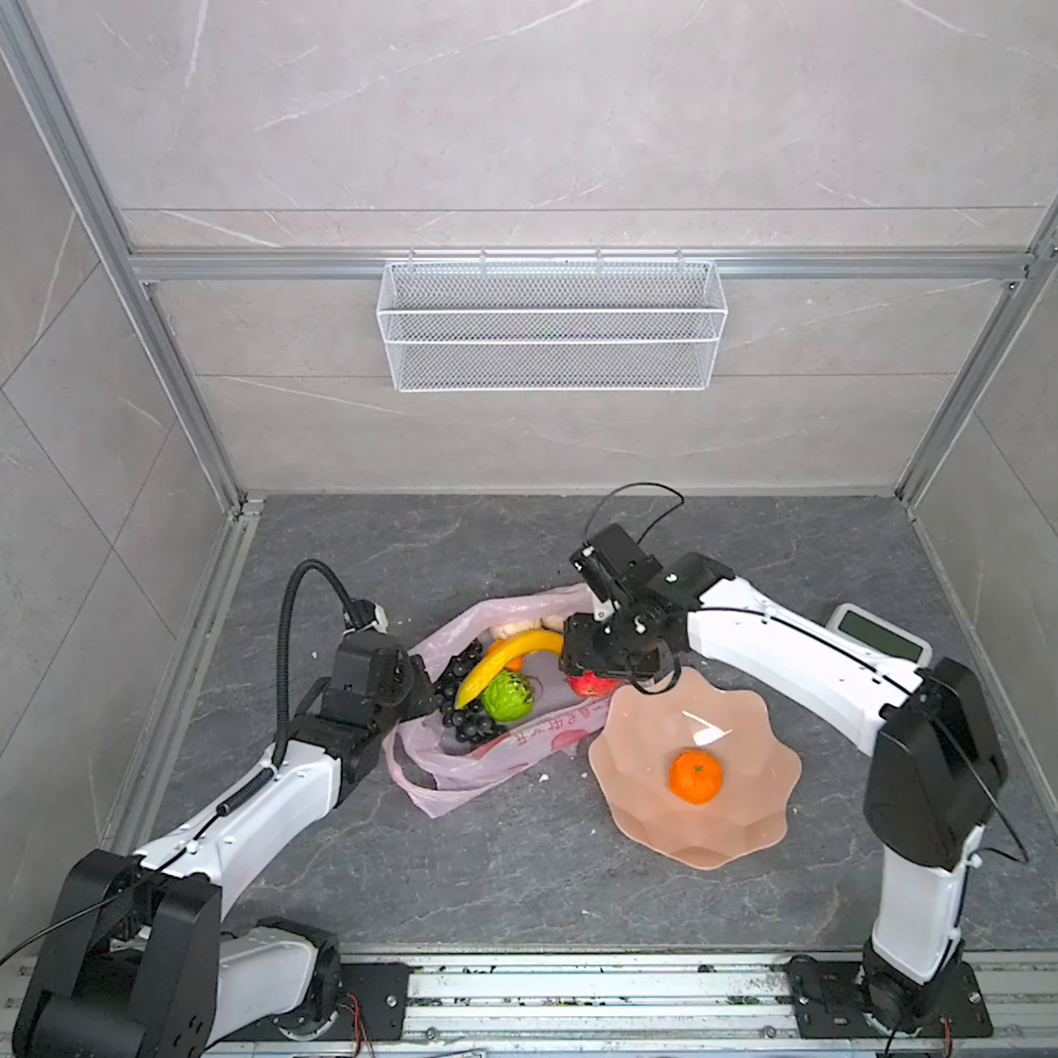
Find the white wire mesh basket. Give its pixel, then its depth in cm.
(680, 306), 93.9 cm
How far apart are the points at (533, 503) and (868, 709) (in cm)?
78.8
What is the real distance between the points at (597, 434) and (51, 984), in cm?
96.9
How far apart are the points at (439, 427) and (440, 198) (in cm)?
36.5
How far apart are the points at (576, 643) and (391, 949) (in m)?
0.404
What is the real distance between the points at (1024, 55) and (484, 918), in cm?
113.0
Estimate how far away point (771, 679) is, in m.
0.578
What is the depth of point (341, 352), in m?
1.048
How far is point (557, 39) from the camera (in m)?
0.751
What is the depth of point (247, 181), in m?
0.869
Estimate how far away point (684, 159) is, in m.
0.849
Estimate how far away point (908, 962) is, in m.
0.627
